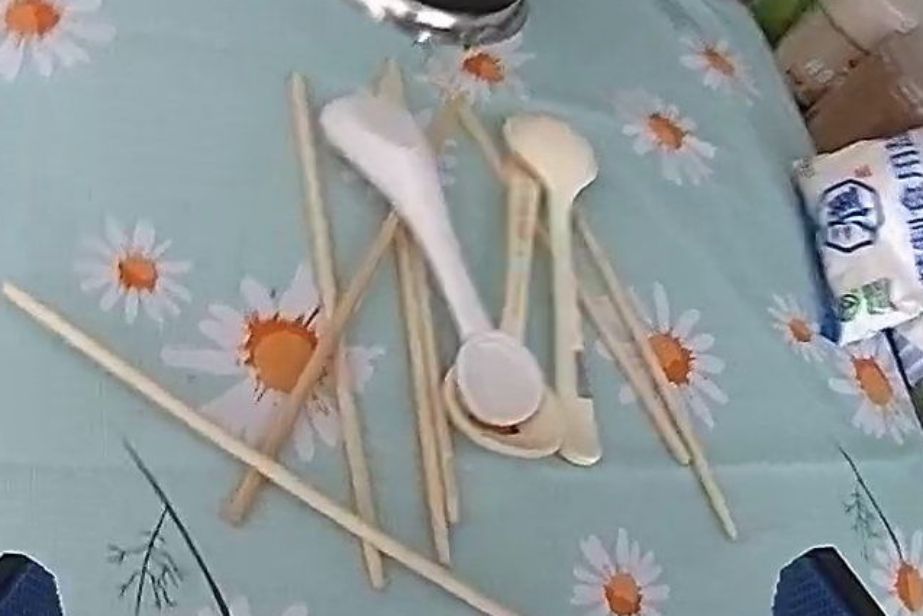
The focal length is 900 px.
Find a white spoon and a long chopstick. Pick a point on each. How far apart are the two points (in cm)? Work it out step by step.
White spoon: pixel (497, 380), depth ≈ 28.8 cm
Long chopstick: pixel (87, 347), depth ≈ 24.3 cm
Offset in the image plane ≈ 12.0 cm
Depth offset = 28.8 - 24.3 = 4.5 cm
Straight-line distance = sqrt(offset in the image plane^2 + depth offset^2) = sqrt(12.0^2 + 4.5^2) = 12.8 cm
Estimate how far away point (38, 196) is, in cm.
26.1
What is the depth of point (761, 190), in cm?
43.4
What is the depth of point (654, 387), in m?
0.331
